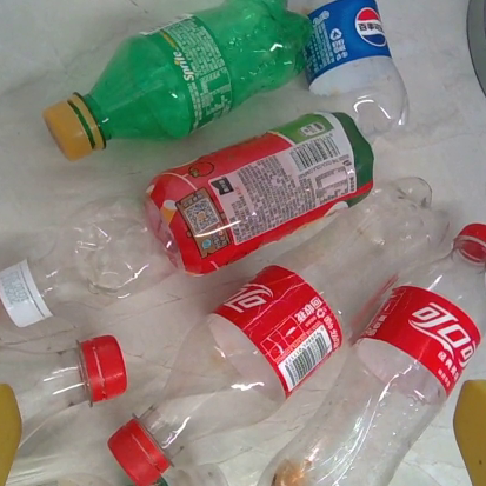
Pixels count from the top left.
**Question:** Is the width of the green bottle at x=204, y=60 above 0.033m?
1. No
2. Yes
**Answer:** 2

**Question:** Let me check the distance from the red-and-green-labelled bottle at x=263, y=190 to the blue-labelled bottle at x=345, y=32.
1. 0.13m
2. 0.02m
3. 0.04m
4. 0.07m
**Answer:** 1

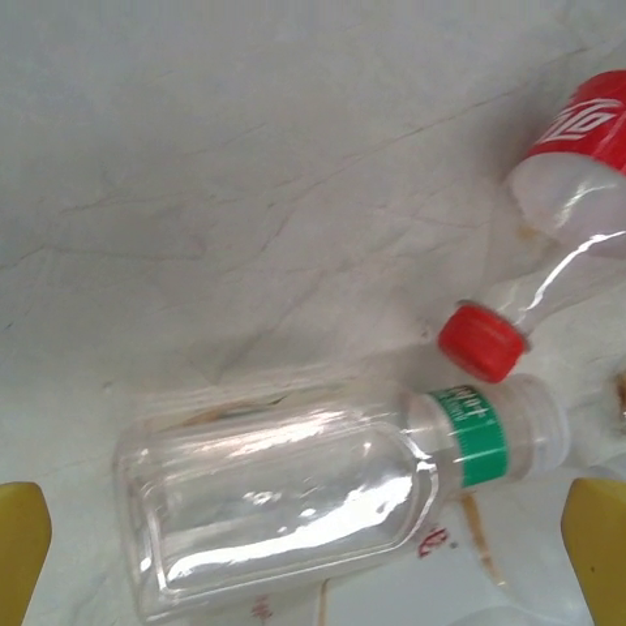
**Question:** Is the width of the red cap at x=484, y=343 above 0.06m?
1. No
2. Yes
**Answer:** 1

